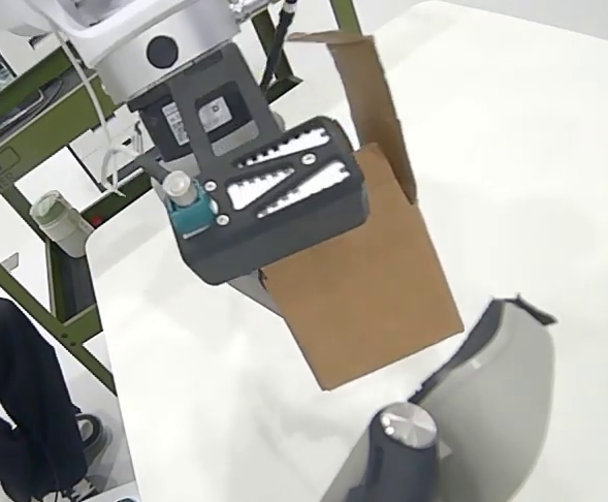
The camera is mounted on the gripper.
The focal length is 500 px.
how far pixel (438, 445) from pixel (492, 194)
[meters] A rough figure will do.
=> 0.43
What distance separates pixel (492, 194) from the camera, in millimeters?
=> 494
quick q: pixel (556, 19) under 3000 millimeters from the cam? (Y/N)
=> Y.
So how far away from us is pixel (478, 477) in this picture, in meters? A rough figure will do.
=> 0.09
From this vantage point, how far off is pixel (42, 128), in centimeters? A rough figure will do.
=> 62
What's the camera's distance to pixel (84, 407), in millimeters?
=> 1211
